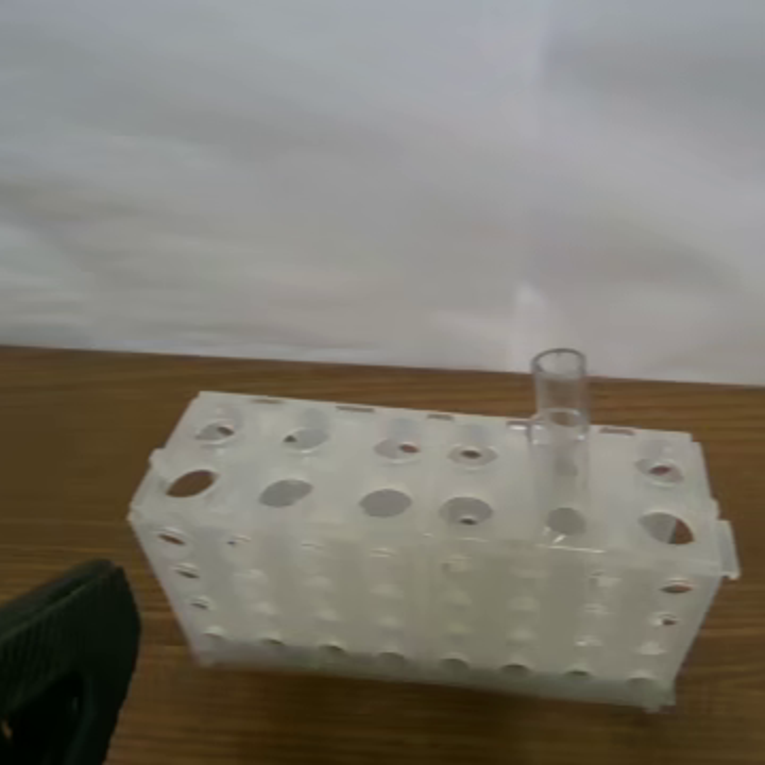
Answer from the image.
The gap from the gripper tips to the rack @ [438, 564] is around 12.2cm.
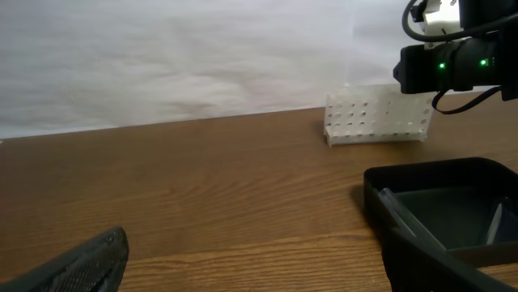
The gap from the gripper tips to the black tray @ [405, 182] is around 33.0cm.
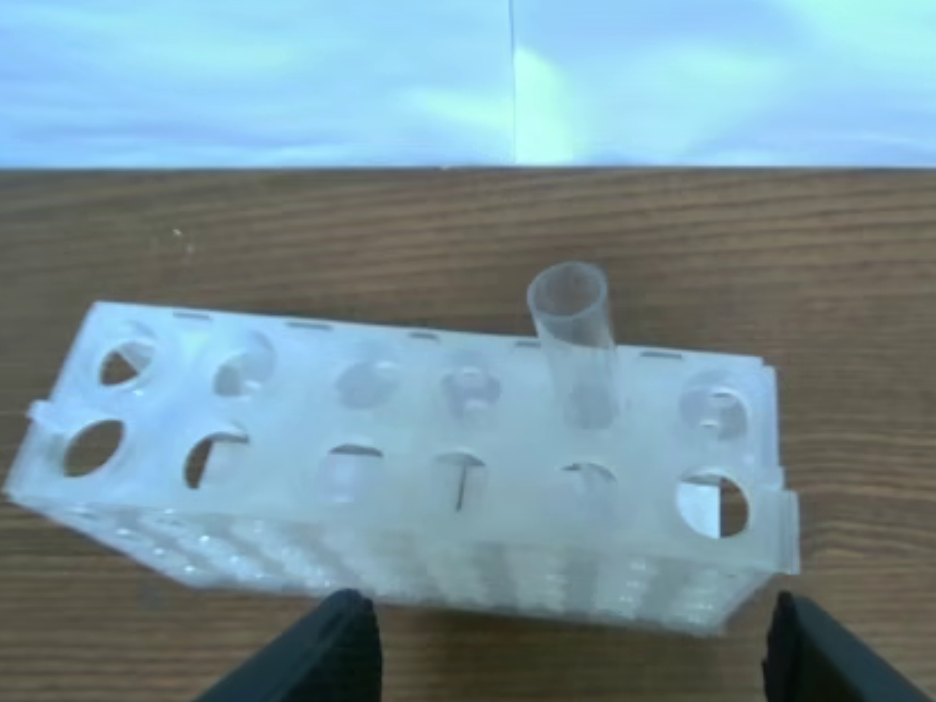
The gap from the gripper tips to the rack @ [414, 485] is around 9.0cm.
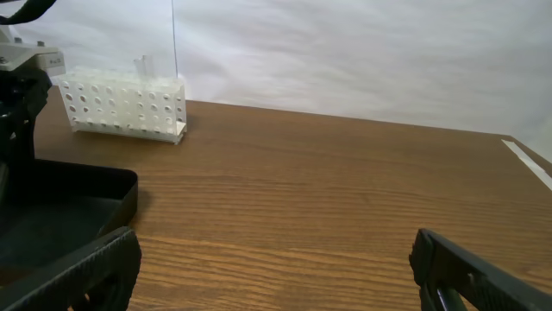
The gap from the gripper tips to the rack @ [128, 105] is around 42.0cm.
